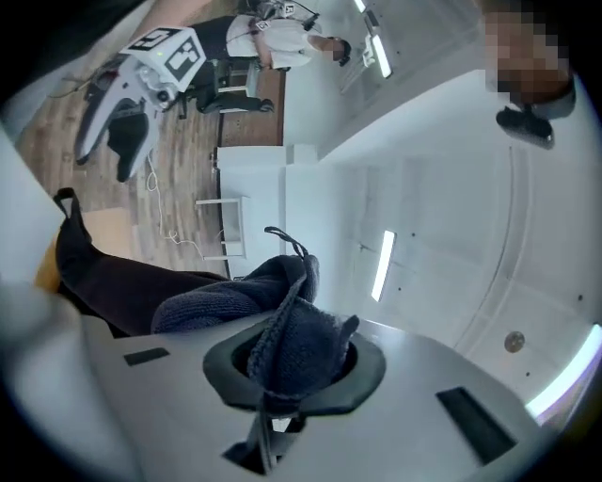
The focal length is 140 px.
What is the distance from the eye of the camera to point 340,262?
3.505 meters

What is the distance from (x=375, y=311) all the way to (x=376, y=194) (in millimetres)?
2588

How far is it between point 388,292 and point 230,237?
3597 millimetres

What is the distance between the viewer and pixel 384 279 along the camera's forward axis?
6.502 feet

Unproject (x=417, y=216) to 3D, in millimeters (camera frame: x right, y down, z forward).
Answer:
(1936, -352, 1919)

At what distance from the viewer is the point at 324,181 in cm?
293.7

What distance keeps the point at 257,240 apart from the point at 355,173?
2695mm

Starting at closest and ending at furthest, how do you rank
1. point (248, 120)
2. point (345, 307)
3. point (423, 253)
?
point (423, 253) < point (248, 120) < point (345, 307)

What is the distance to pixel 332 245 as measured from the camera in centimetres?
335.8

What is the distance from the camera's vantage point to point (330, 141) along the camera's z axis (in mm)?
2034

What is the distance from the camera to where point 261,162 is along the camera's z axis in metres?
2.609

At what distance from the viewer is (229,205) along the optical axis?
9.460ft

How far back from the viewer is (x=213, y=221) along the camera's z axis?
261.2 centimetres

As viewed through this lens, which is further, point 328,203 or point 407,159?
point 328,203

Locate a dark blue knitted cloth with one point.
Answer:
(226, 300)

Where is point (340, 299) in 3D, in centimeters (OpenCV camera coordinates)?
(121.6, 176.3, 381.6)

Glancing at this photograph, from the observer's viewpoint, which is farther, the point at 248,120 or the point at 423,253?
the point at 248,120

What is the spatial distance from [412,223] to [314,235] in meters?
1.980
